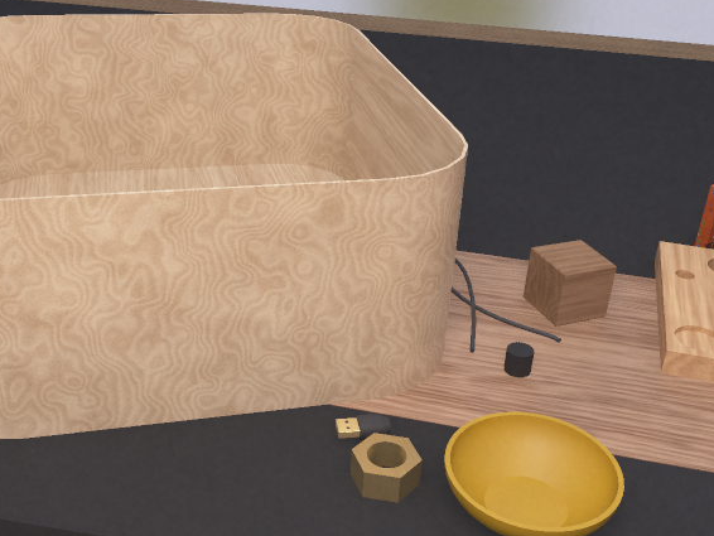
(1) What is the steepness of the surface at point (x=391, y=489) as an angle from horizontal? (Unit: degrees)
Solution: About 90 degrees.
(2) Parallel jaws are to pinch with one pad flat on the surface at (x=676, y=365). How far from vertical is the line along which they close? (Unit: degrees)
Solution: About 90 degrees.
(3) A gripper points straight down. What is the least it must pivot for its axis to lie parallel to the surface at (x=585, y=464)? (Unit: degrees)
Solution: About 37 degrees.
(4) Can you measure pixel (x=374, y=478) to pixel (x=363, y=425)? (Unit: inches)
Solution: About 2 in.
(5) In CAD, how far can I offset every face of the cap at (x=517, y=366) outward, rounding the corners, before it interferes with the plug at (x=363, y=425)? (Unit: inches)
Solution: About 4 in.
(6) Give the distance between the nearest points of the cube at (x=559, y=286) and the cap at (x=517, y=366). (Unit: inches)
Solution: About 2 in.
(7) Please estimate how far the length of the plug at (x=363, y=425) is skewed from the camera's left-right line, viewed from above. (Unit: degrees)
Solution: About 10 degrees.
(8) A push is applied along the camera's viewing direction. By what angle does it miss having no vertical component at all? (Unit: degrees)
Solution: About 28 degrees.
